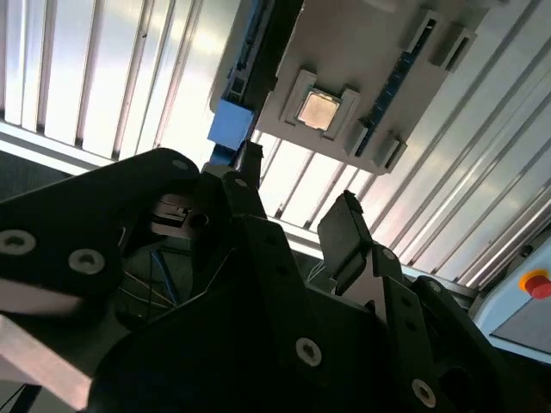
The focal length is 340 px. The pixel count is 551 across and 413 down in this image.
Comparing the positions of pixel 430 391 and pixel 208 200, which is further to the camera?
pixel 208 200

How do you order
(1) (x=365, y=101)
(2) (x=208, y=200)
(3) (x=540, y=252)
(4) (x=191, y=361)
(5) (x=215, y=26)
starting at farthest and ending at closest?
(3) (x=540, y=252) > (1) (x=365, y=101) > (5) (x=215, y=26) > (2) (x=208, y=200) > (4) (x=191, y=361)

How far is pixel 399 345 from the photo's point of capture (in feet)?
0.261

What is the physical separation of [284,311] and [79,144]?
0.385 metres

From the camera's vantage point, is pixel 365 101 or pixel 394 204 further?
pixel 394 204

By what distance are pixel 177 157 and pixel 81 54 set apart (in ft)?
0.961

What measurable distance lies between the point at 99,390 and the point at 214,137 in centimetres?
16.5

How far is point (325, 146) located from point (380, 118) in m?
0.065

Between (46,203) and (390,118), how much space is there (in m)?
0.337

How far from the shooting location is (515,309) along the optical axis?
0.456 m

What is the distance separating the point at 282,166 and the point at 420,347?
0.317 meters

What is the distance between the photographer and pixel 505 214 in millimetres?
426

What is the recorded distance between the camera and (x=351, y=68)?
1.067 ft

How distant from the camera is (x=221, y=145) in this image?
207 mm

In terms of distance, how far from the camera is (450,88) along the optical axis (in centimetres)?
34.4

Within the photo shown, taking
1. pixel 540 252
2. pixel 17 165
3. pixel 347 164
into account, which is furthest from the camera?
pixel 17 165

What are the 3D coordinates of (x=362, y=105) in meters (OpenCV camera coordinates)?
(0.089, -0.100, 0.344)

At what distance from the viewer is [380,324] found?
3.50 inches

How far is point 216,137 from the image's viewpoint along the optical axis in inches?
7.98

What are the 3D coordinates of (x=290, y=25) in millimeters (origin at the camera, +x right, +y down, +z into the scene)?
(8, -93, 176)

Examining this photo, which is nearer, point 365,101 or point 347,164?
point 365,101

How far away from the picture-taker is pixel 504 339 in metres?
0.493

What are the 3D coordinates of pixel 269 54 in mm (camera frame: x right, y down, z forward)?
(-3, -81, 184)
